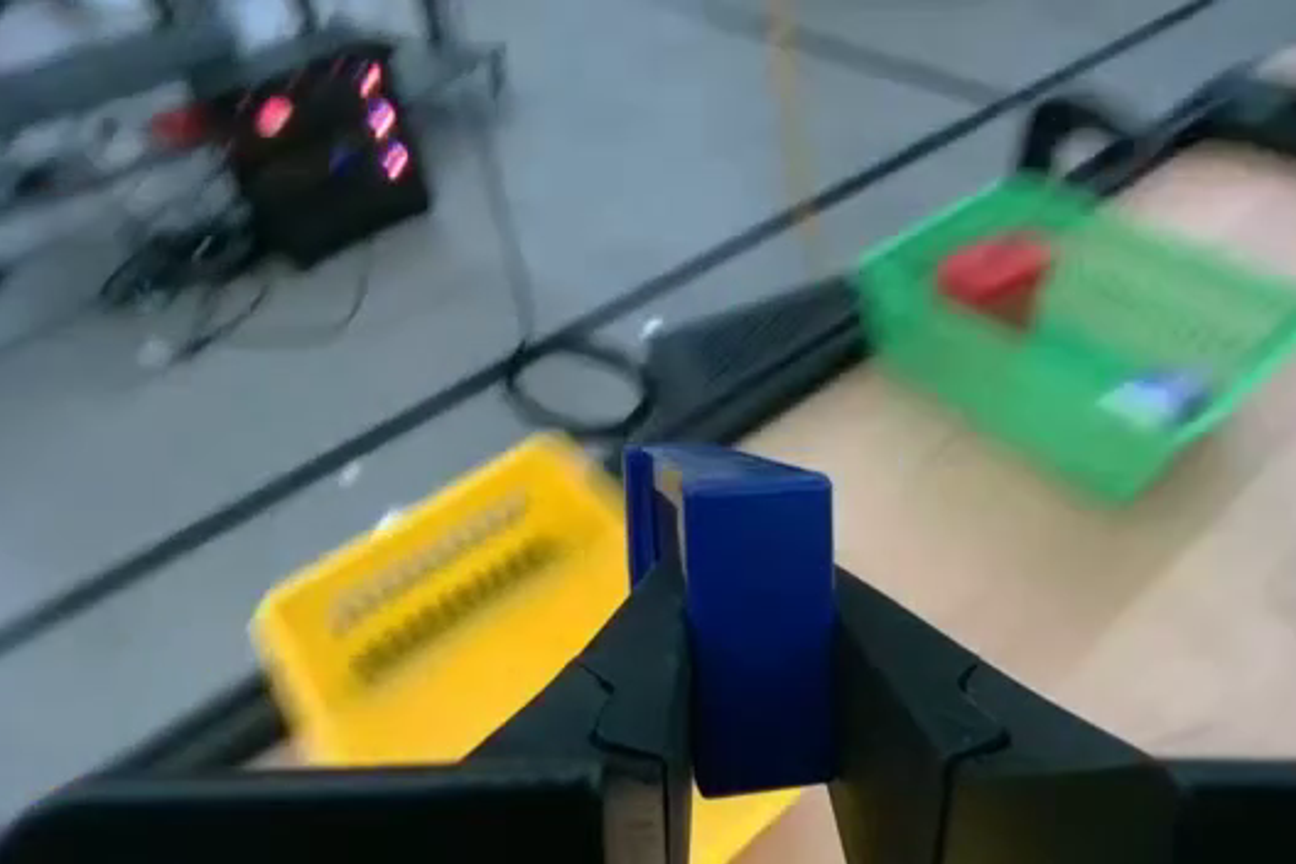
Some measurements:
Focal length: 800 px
<question>How broad is the green basket in centimetres? Just the number.</question>
<answer>15.1</answer>
<question>which is deeper the green basket or the blue block at pixel (x=730, y=511)</question>
<answer>green basket</answer>
<question>What's the camera's distance to the red block at pixel (x=992, y=271) in centimetres? Just the number.</question>
<answer>33.7</answer>
